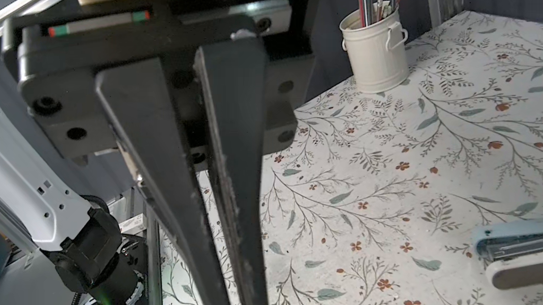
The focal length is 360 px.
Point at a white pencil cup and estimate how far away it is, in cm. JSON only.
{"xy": [373, 44], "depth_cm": 58.7}
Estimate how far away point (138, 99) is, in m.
0.098
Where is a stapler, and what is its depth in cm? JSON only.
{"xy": [529, 252], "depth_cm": 30.5}
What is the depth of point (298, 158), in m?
0.602
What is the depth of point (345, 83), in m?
0.714
